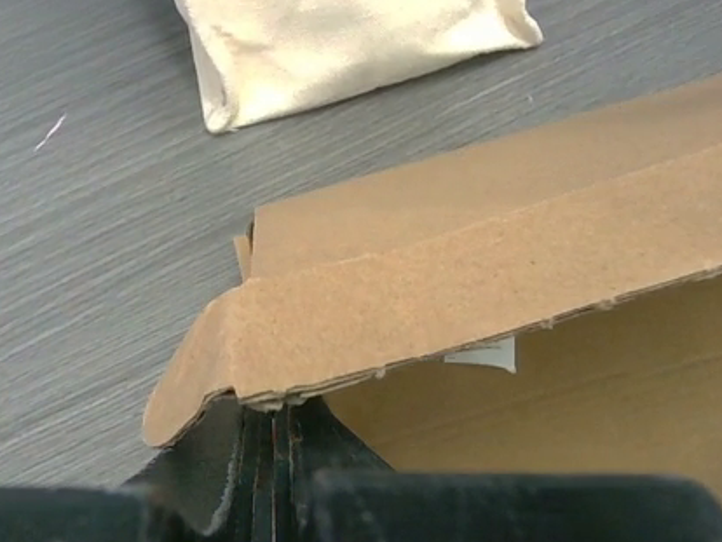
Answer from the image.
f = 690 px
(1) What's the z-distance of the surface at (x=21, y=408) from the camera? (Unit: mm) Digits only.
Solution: 224
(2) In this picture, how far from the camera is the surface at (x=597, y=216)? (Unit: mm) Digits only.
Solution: 99
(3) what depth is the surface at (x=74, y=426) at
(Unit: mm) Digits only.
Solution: 219
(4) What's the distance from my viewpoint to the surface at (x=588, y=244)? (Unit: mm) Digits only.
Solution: 96
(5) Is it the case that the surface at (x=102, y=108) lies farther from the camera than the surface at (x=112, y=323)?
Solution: Yes.
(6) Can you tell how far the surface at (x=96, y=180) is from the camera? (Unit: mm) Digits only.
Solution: 286
